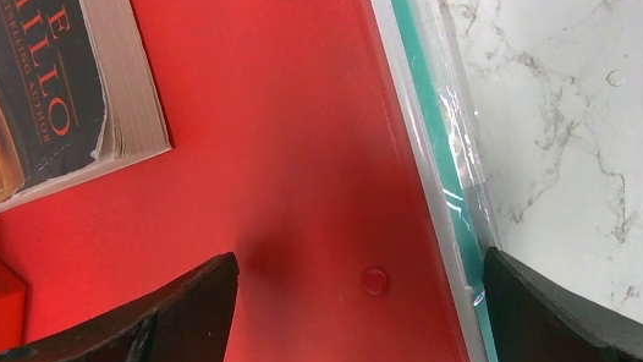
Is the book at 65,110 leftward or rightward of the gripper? Left!
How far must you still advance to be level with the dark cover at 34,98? 0.050 m ahead.
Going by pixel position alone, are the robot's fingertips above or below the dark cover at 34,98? In the picture, the robot's fingertips are below the dark cover at 34,98.
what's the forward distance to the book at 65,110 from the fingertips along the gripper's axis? Roughly 0.042 m ahead of the tips.
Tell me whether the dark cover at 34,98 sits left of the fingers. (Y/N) Y
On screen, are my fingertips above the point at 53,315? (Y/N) Y.
